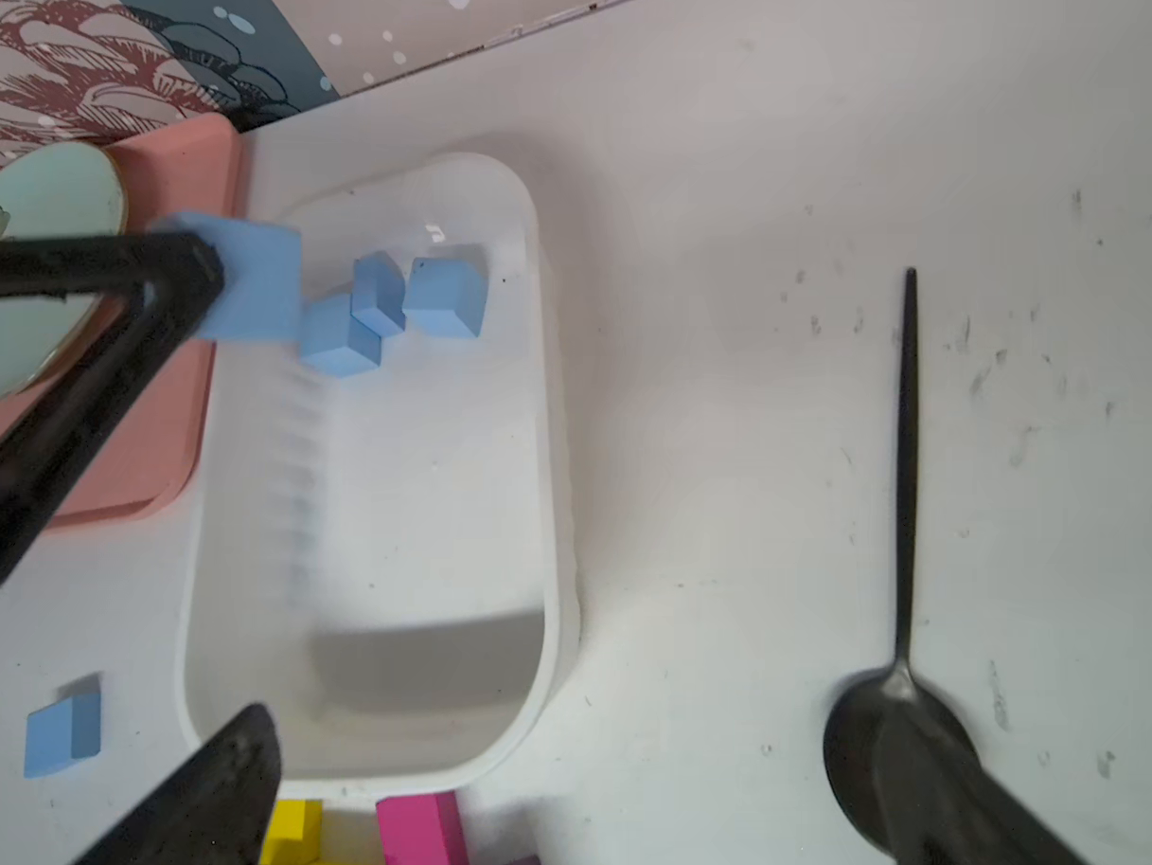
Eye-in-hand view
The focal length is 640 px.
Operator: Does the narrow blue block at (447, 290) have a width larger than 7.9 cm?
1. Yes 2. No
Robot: 2. No
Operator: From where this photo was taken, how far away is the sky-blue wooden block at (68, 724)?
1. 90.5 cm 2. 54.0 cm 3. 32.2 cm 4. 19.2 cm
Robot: 3. 32.2 cm
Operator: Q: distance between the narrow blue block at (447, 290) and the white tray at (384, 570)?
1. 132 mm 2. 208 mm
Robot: 1. 132 mm
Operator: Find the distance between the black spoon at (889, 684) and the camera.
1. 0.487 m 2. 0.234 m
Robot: 2. 0.234 m
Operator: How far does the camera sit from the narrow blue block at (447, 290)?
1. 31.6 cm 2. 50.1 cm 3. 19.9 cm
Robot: 1. 31.6 cm
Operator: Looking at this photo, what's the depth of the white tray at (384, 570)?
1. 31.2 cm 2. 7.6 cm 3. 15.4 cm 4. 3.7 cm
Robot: 1. 31.2 cm
